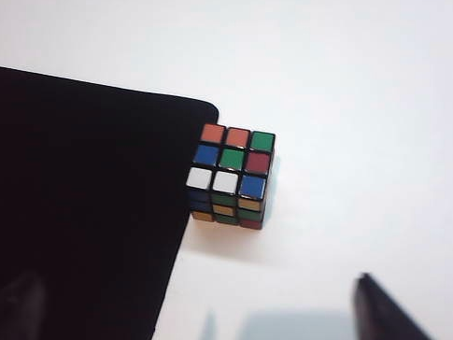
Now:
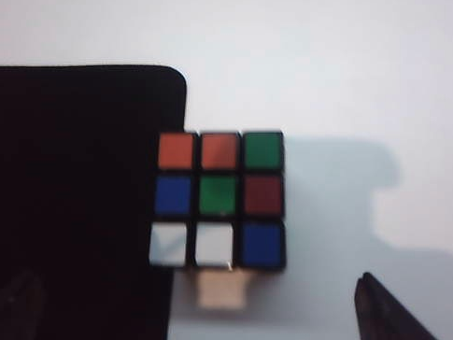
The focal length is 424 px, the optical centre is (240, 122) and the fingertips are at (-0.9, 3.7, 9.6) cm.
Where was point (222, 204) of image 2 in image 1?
[234, 163]
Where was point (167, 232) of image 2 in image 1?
[199, 172]
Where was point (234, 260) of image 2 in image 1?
[235, 192]
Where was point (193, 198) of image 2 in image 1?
[218, 158]
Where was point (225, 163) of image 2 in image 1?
[240, 143]
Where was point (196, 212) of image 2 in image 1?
[218, 165]
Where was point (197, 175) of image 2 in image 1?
[222, 147]
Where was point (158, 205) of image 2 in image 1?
[196, 158]
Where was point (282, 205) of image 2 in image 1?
[268, 169]
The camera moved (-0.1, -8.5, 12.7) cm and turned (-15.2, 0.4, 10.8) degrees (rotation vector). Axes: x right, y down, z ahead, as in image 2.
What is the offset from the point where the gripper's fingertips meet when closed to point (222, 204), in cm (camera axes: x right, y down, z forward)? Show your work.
Same point in image 1: (234, 163)
Lens distortion: small
With the camera's turn undone = (234, 163) rotated by (15.2, -0.4, -10.8) degrees = (228, 51)
Disparity in y = 51 - 204 = -153 px
Pixels from centre = 51 - 122 = -71 px
Depth = (focal length * move down - pixels from centre * move ahead) / disparity = (424 * (-8.5) - (-71) * 12.7) / (-153) = (-3604 - (-901.7)) / (-153) = -2702.3 / (-153) = 17.7 cm
Right of the camera = (x - centre x) * depth / focal length = (222 - 240) * 17.7 / 424 = -0.8 cm
Down from the camera = (y - centre y) * depth / focal length = (204 - 122) * 17.7 / 424 = 3.4 cm
Offset = (right, down, depth) - fingertips = (-0.8, 3.4, 17.7) - (-0.9, 3.7, 9.6) = (0.1, -0.3, 8.1) cm
Between the fingers? no
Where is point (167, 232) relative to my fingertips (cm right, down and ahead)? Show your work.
Same point in image 1: (199, 172)
Lens distortion: small
With the camera's turn undone = (199, 172) rotated by (15.2, -0.4, -10.8) degrees = (195, 67)
Disparity in y = 67 - 232 = -165 px
Pixels from centre = 67 - 122 = -55 px
Depth = (focal length * move down - pixels from centre * move ahead) / disparity = (424 * (-8.5) - (-55) * 12.7) / (-165) = (-3604 - (-698.5)) / (-165) = -2905.5 / (-165) = 17.6 cm
Right of the camera = (x - centre x) * depth / focal length = (167 - 240) * 17.6 / 424 = -3.0 cm
Down from the camera = (y - centre y) * depth / focal length = (232 - 122) * 17.6 / 424 = 4.6 cm
Offset = (right, down, depth) - fingertips = (-3.0, 4.6, 17.6) - (-0.9, 3.7, 9.6) = (-2.1, 0.9, 8.0) cm
Between the fingers? no
